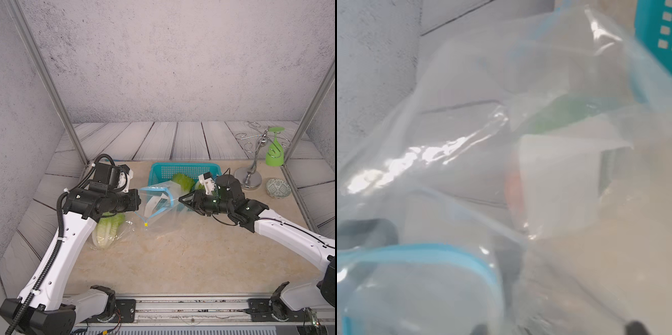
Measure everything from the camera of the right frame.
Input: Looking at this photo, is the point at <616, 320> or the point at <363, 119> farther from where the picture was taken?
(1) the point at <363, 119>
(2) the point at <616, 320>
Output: 1
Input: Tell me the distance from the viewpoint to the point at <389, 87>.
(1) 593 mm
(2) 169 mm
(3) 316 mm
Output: 1
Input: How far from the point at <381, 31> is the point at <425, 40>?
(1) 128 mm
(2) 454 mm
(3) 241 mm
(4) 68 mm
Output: 4
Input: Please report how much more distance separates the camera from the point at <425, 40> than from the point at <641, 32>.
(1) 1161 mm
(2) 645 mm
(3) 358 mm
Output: 3
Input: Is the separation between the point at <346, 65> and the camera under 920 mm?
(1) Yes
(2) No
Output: 1
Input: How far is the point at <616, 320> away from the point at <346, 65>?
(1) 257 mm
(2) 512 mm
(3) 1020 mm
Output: 2
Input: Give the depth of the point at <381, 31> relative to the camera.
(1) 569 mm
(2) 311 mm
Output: 1
